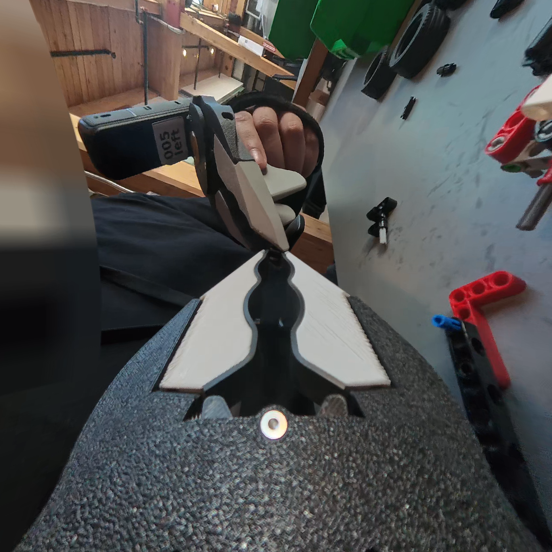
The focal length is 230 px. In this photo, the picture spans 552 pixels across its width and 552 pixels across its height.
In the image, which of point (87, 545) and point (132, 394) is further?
point (132, 394)

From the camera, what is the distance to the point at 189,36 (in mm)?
4562

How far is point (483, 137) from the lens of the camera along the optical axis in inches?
4.89

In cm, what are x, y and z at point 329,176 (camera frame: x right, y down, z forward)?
(8.3, -15.5, 35.9)

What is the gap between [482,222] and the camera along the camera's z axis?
109mm

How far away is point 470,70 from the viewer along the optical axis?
0.492 ft

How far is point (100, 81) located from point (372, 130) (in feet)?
16.028

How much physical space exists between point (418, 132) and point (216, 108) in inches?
6.07

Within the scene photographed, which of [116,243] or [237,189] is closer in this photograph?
[237,189]

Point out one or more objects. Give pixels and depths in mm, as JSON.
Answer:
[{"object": "black beam", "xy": [475, 364], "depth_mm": 80}, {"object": "red L-shaped beam", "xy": [484, 295], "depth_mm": 92}]

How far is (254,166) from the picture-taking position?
151 mm

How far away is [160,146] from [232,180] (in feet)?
0.316

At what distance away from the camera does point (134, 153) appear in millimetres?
190

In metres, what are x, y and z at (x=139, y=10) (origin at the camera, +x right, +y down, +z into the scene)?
(-1.932, -3.747, 3.272)

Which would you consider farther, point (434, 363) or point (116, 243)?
point (116, 243)

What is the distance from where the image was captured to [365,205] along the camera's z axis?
22.0 centimetres

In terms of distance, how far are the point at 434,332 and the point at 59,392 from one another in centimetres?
26.6

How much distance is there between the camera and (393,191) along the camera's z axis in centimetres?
18.5
